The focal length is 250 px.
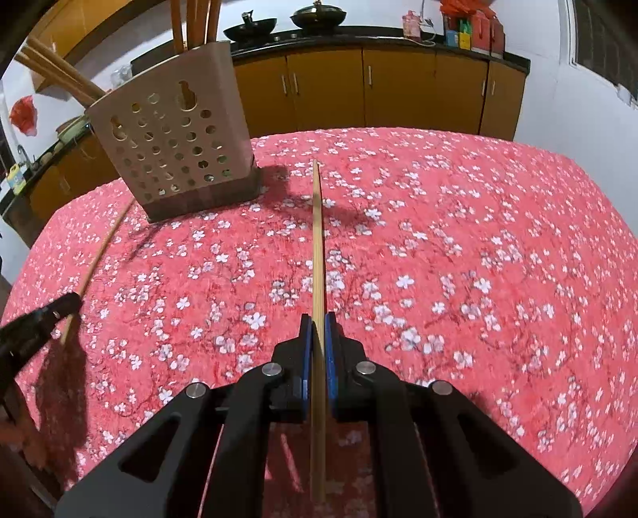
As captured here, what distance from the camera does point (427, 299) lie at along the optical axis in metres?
0.136

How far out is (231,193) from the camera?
21.0 cm

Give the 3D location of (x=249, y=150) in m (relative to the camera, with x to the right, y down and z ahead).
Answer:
(-0.064, -0.100, 0.207)

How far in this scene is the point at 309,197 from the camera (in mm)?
209

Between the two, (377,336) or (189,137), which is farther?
(189,137)

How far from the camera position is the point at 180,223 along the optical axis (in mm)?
208

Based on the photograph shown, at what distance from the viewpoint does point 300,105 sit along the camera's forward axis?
3.678 ft

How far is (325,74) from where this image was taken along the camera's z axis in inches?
38.89

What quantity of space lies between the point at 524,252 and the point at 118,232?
41.2cm

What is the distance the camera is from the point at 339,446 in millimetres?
91

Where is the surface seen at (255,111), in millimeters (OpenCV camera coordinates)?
(-337, -789, 1116)

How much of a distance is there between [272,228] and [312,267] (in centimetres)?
5.2

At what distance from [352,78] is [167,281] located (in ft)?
4.271

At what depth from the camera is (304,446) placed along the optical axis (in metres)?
0.092

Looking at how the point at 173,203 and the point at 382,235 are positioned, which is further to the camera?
the point at 173,203

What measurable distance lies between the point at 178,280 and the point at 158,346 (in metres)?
0.053

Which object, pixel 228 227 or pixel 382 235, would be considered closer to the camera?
pixel 382 235

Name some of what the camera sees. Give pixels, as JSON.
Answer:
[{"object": "dark countertop", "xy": [379, 43]}]
